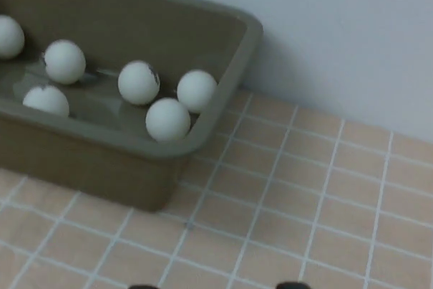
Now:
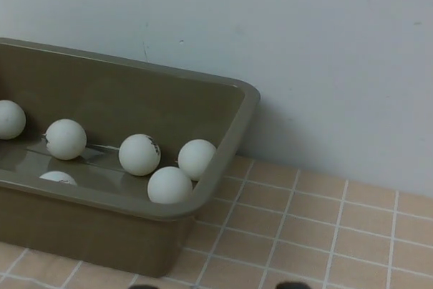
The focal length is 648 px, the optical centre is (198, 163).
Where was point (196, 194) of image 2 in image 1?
[195, 133]
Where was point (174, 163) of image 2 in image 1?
[174, 93]
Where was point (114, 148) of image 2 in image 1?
[113, 74]
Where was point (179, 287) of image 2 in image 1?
[173, 223]
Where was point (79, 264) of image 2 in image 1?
[76, 195]
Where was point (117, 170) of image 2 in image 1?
[116, 97]
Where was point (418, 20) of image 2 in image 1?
out of view
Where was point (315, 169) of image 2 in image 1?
[314, 105]
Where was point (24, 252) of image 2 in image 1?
[23, 179]
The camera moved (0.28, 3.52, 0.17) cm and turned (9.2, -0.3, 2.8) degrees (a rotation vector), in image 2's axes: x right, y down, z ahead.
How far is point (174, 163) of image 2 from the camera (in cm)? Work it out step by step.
In image 1: (174, 93)
Lens distortion: small
Corrected for the turn = (174, 93) rotated by (-9.2, 0.3, -2.8) degrees = (177, 198)
Disparity in y = 198 − 163 = 35 px
Pixels from centre = 198 − 163 = 35 px
Depth = (focal length × move down − pixels from centre × move ahead) / disparity = (648 × 3.52 − 35 × 0.17) / 35 = (2280.96 − 5.95) / 35 = 2275.01 / 35 = 65.0 cm
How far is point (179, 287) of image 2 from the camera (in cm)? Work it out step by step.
In image 1: (173, 223)
Lens distortion: small
Corrected for the turn = (173, 223) rotated by (-9.2, 0.3, -2.8) degrees = (181, 332)
Disparity in y = 332 − 287 = 45 px
Pixels from centre = 332 − 163 = 169 px
Depth = (focal length × move down − pixels from centre × move ahead) / disparity = (648 × 3.52 − 169 × 0.17) / 45 = (2280.96 − 28.73) / 45 = 2252.23 / 45 = 50.0 cm
